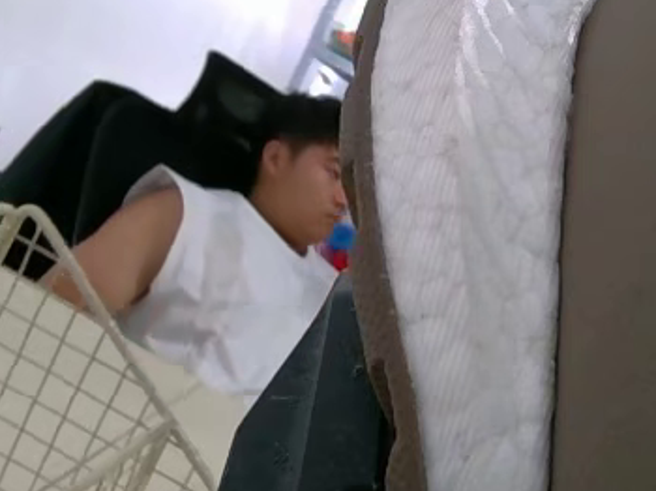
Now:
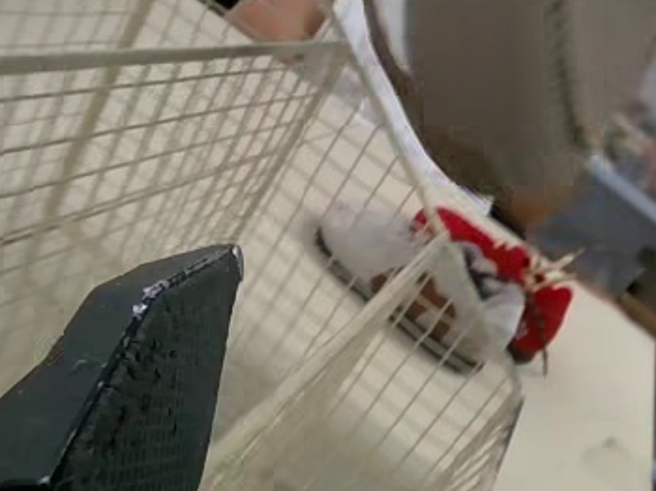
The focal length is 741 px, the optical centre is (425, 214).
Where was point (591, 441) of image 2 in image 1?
out of view
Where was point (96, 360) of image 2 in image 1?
on the gripper
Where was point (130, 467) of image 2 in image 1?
on the gripper
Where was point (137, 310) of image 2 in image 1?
on the gripper
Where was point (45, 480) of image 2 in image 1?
on the gripper
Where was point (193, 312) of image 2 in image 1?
on the gripper
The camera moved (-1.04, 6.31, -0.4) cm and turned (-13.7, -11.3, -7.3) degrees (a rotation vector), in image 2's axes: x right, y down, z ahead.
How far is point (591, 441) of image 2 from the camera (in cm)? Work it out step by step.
Same point in image 1: out of view, so can't triangulate
Depth ≈ 54.6 cm
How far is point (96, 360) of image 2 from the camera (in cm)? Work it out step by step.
Same point in image 1: it moves with the camera, so can't triangulate
Depth ≈ 6.5 cm
